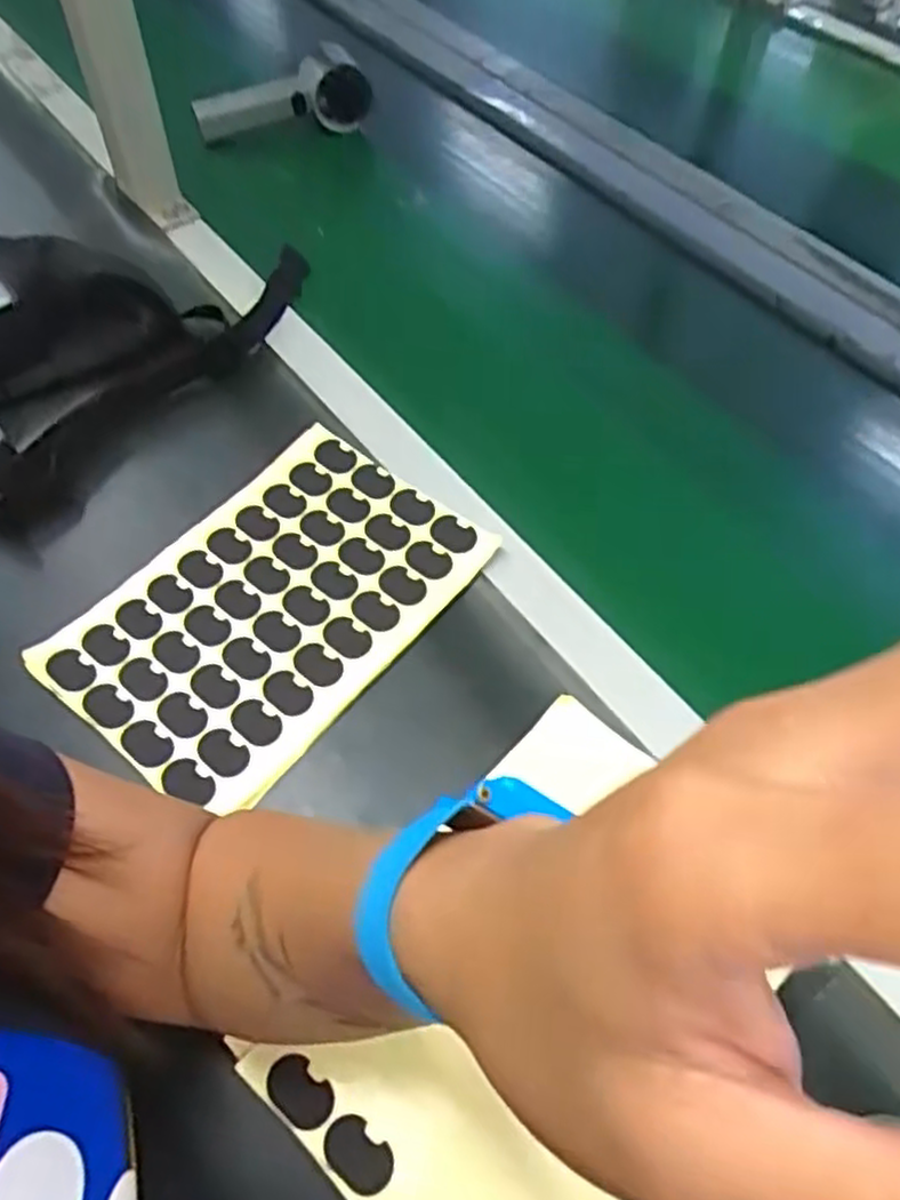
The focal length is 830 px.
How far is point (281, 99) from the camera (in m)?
0.749
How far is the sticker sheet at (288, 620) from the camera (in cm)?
46.7
